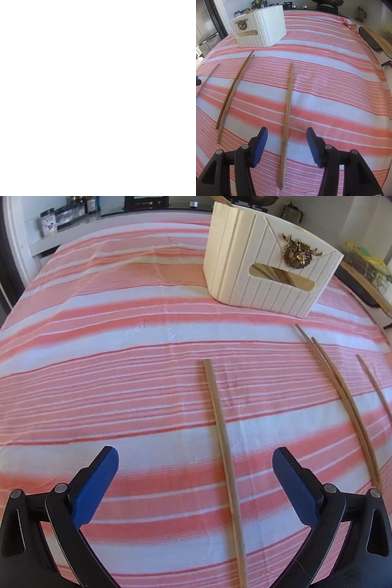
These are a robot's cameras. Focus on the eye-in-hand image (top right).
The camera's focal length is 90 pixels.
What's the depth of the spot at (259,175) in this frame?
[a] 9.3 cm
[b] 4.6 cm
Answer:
[a]
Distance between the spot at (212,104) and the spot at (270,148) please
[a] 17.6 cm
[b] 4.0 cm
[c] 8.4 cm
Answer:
[a]
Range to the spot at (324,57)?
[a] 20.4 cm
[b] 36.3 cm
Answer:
[a]
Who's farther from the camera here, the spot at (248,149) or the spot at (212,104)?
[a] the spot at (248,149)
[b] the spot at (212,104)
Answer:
[b]
